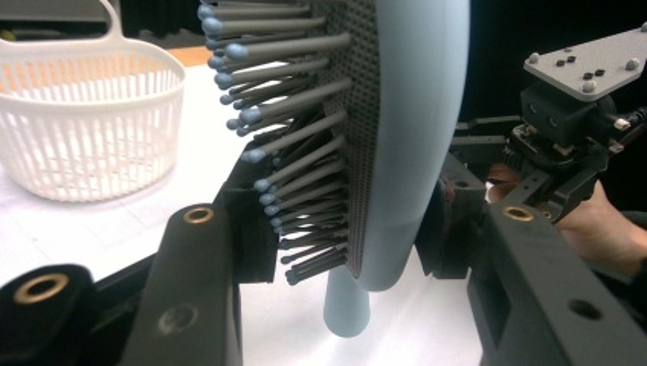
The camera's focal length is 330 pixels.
depth of the spot at column 275, row 232
Answer in m.
0.091 m

Which of the spot at column 188, row 124 or the hairbrush seen at column 405, row 138 is the shorter distance from the camera?
the hairbrush seen at column 405, row 138

The spot at column 424, row 157 vs the spot at column 504, row 139: is the first one nearer the camera? Return a boolean.
true

Can you tell me whether the spot at column 58, row 141 or the spot at column 170, row 304 is closer to the camera?
the spot at column 170, row 304

How far is the basket seen at column 83, row 130 from the hairbrush seen at column 405, row 138? Answer in m.
0.233 m

what is distance of the basket seen at column 83, row 130 to the camera
Answer in m.
0.218 m

